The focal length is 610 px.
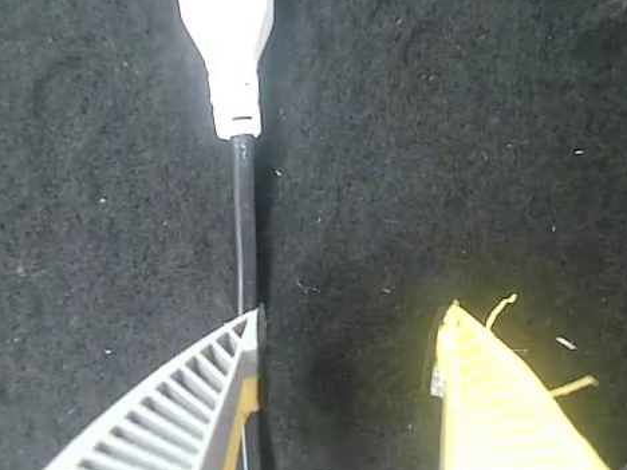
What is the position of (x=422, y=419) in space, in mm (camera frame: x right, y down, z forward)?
(24, 41, 134)

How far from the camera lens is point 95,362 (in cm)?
14.4

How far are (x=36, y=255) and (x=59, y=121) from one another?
32mm

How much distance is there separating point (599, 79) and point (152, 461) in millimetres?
121

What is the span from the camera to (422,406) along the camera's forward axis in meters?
0.14

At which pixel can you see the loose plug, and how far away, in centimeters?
(228, 12), 13.4 centimeters

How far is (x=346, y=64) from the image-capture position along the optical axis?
141 mm

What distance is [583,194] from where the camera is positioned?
135 mm

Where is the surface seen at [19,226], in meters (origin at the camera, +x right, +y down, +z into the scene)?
(-0.069, -0.002, 0.145)

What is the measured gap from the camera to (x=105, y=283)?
0.476 ft

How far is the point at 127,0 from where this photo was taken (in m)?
0.15

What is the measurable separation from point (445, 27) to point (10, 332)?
12.2 centimetres

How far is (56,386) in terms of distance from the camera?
0.14 metres

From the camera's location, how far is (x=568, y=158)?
0.447 feet

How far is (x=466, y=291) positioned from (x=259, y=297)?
0.05m
